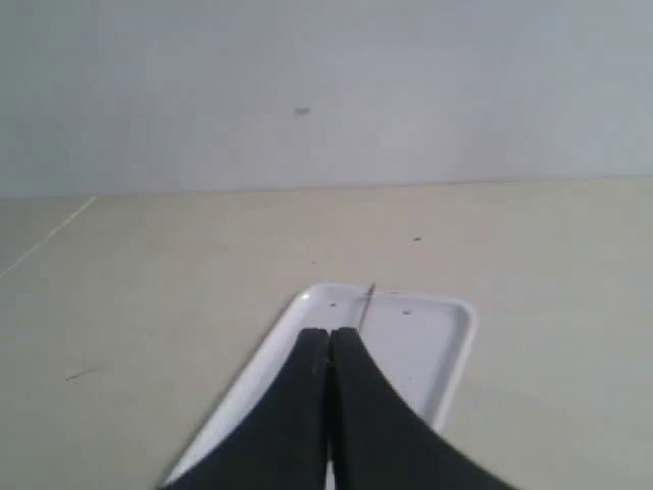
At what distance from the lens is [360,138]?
2.319 ft

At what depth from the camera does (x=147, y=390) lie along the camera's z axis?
0.50 meters

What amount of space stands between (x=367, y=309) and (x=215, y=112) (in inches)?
16.58

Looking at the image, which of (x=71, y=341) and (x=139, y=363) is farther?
(x=71, y=341)

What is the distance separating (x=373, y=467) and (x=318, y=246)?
22.39 inches

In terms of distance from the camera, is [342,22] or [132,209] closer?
[342,22]

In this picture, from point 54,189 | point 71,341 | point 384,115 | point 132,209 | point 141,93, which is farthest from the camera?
point 54,189

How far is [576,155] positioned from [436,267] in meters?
0.24

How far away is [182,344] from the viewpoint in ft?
1.78

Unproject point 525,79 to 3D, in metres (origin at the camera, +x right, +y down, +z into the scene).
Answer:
(0.230, -0.166, 0.581)

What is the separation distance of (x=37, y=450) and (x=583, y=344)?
495 mm

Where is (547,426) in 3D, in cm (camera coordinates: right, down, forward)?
(15.5, 14.1, 35.5)

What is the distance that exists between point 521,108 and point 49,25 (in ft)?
2.25

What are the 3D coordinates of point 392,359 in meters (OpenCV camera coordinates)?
(0.059, 0.119, 0.442)

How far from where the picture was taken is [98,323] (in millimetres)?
617

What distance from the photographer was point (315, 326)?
0.51 meters

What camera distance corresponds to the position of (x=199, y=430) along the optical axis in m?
0.44

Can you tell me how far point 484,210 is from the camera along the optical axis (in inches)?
23.71

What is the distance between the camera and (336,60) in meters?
0.65

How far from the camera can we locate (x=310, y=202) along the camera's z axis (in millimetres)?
734

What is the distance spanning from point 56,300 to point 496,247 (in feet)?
1.87

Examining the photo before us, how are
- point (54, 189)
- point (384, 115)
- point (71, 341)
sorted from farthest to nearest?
1. point (54, 189)
2. point (384, 115)
3. point (71, 341)

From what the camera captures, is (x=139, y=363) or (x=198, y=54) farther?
(x=198, y=54)
